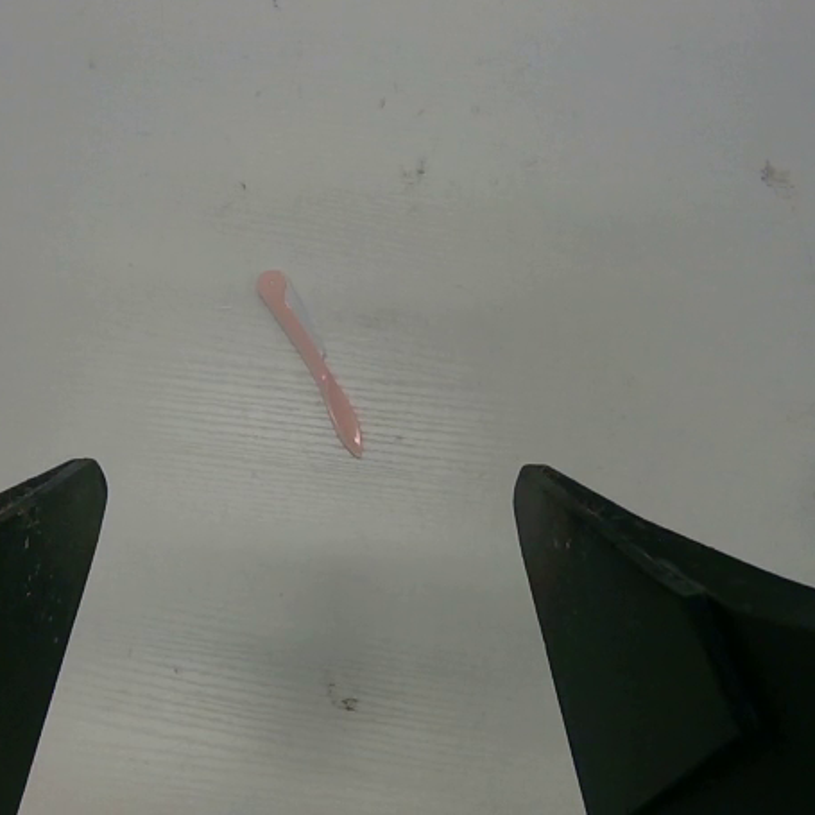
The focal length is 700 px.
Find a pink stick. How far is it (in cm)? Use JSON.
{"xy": [310, 364], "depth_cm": 35.7}
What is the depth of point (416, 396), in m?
0.354
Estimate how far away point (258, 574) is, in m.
0.341
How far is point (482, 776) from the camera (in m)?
0.327
